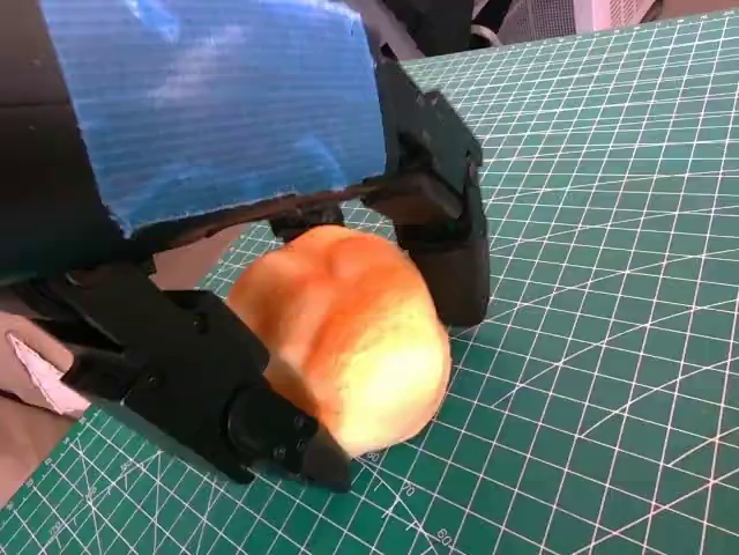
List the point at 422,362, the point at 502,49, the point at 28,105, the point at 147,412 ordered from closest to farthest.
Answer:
the point at 28,105
the point at 147,412
the point at 422,362
the point at 502,49

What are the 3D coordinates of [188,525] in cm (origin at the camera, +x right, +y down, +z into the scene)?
(-5.8, 8.0, 14.6)

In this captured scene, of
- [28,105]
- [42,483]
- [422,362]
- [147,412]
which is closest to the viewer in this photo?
[28,105]

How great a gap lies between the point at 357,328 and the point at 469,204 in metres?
0.04

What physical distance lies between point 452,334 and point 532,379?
32 mm

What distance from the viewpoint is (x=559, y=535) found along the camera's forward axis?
0.347 feet

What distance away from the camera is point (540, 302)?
150 millimetres

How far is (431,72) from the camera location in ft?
1.00

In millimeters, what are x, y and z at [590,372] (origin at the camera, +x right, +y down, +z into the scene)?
(63, 26, 128)

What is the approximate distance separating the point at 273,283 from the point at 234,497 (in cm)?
7.6

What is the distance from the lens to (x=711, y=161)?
0.16m

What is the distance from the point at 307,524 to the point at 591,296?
11.2 cm

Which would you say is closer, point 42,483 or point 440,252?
point 440,252

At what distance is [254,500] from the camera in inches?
5.61

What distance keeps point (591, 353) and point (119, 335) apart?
0.400ft

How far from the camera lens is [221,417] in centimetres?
8.4

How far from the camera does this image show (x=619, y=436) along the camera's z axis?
4.52 inches

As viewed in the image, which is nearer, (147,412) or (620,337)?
(147,412)

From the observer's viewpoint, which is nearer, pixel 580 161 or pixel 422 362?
pixel 422 362

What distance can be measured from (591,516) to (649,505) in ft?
0.04

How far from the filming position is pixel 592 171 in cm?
18.1

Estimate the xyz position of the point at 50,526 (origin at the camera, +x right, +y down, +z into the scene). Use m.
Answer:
(-0.119, 0.092, 0.168)

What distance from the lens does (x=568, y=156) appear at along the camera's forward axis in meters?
0.19
